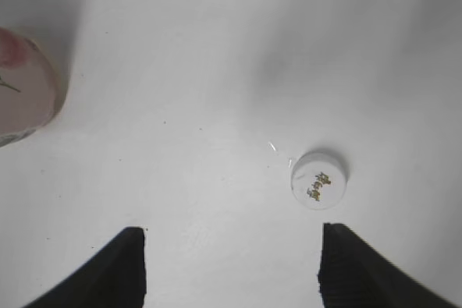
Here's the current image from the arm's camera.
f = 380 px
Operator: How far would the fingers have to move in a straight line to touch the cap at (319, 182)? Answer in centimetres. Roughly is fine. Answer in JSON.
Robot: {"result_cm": 9}
